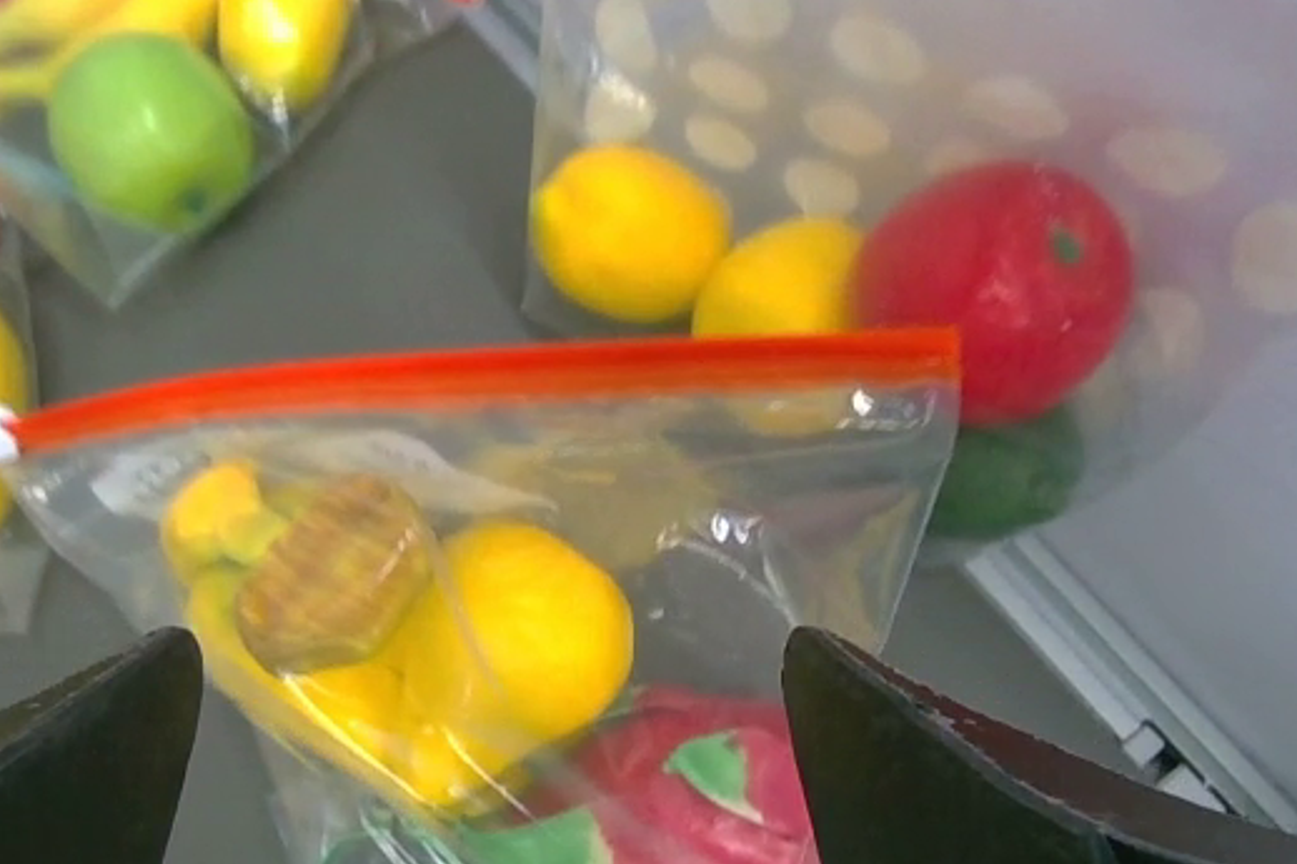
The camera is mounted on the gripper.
Prompt: Turn the picture upside down. Is the zip strip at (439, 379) now to the right or left of the dragon fruit at (659, 855)? Return JSON.
Response: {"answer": "right"}

Prompt: For which would a laser rangefinder at the camera measure a shorter light flight time: the yellow fruit at (627, 226) or the zip strip? Return JSON.
Response: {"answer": "the zip strip"}

Prompt: Suppose the yellow fruit at (627, 226) and the zip strip were shifted, keeping their distances from the camera, so it looked straight through both. Which would be in front, the yellow fruit at (627, 226) or the zip strip? Return JSON.
Response: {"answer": "the zip strip"}

Prompt: A person stands in front of the camera, facing it. Which of their hands, left or right, is nearer to the zip strip? Return JSON.
Response: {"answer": "right"}

